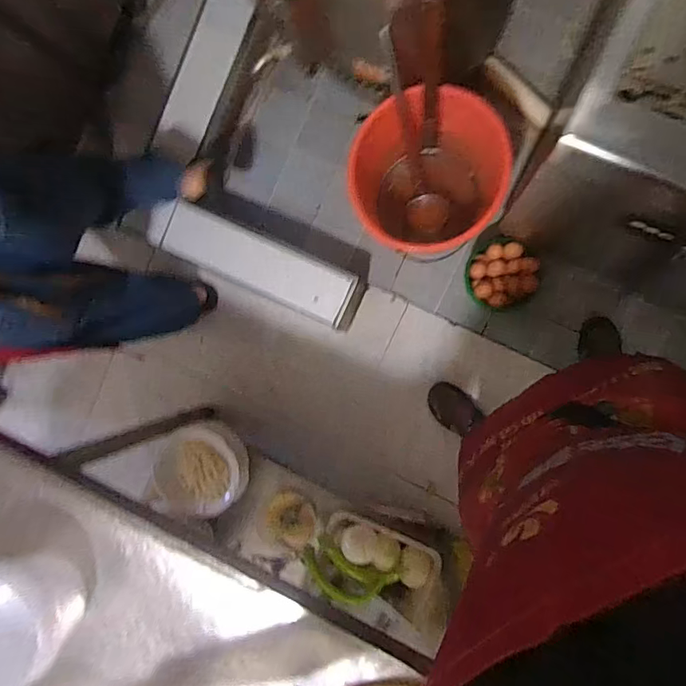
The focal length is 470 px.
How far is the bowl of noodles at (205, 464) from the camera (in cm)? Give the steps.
Edges: (152, 469), (249, 469)
Real span ≈ 24.0 cm
Span in pixels = 249 − 152 = 97 px
Distance from the camera = focal length × real span / span in pixels = 470 × 24.0 / 97 = 116.3 cm
